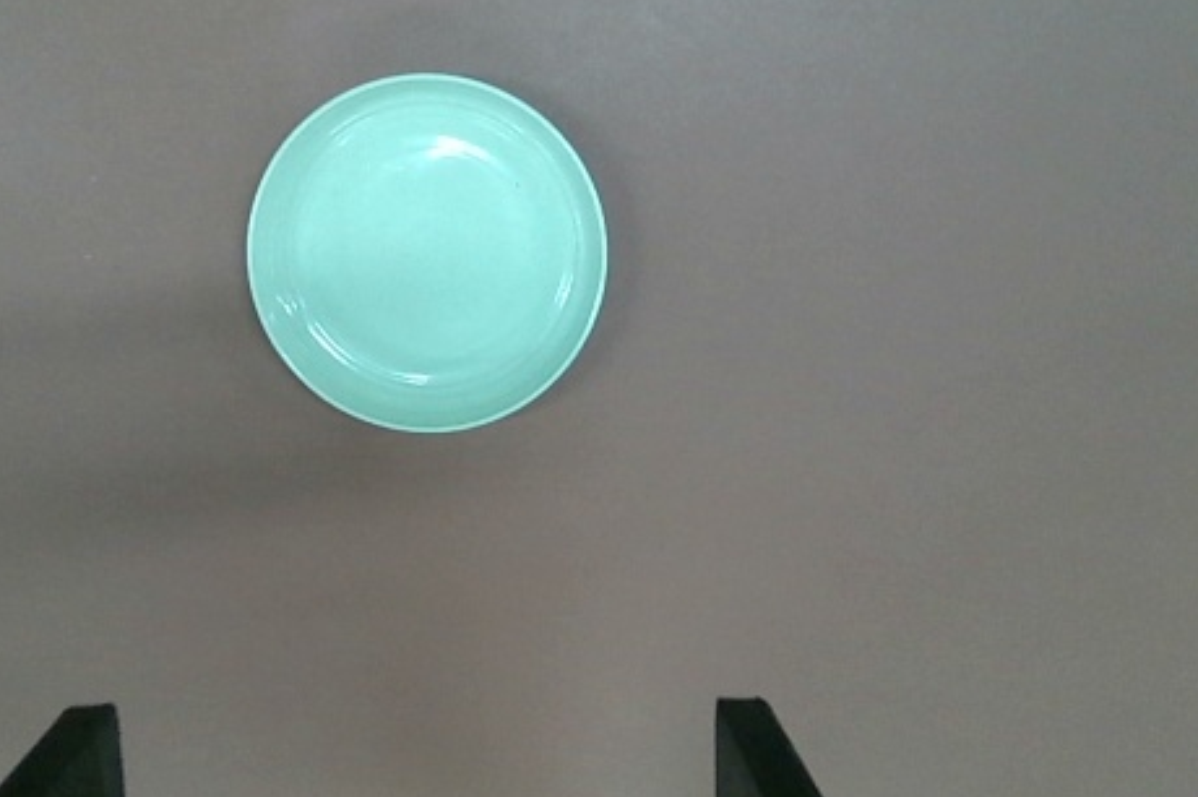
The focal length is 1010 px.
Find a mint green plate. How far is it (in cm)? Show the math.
Pixel: (423, 225)
Edge pixels: (248, 252), (605, 252)
Span in pixels = 605 - 248 = 357 px
True span: about 19.7 cm
Distance = focal length * true span / span in pixels = 1010 * 19.7 / 357 = 55.7 cm
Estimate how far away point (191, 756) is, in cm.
65.4
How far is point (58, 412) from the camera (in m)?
0.603
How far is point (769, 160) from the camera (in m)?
0.565
